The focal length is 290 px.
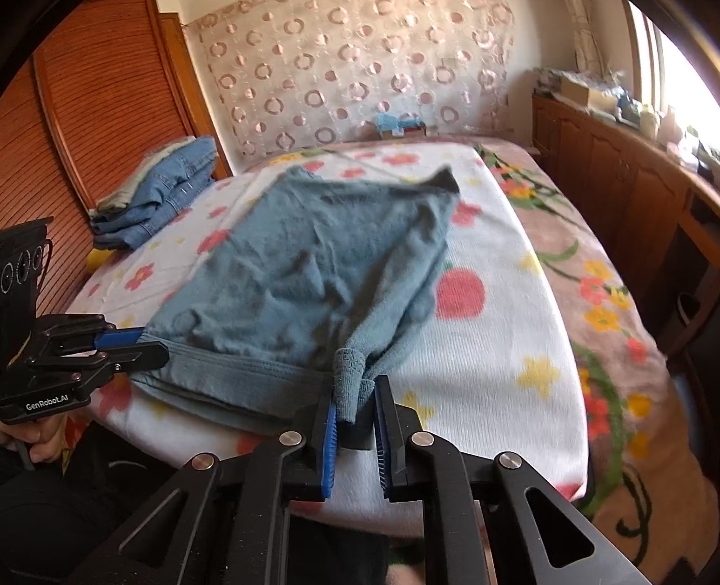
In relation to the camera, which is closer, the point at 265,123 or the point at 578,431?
the point at 578,431

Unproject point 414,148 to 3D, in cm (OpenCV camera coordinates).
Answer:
(9.3, -24.3, 44.4)

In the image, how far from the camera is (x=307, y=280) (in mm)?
203

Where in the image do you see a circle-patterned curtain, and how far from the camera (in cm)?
(349,72), 162.5 cm

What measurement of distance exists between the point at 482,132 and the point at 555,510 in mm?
2255

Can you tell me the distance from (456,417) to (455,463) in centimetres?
8.0

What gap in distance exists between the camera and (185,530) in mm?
38

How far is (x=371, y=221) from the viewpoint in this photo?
0.25 metres

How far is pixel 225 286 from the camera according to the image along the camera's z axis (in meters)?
0.22

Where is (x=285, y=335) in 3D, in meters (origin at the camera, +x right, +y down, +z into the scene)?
(-0.045, 0.026, 0.173)

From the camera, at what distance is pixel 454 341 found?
170 millimetres

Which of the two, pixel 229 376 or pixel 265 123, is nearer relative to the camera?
pixel 229 376

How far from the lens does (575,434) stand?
4.35 inches

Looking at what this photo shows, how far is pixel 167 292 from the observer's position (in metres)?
0.27

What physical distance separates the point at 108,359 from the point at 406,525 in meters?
0.19

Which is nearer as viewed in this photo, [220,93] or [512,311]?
[512,311]

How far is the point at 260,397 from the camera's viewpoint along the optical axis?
148 mm

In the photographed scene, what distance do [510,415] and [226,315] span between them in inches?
7.57
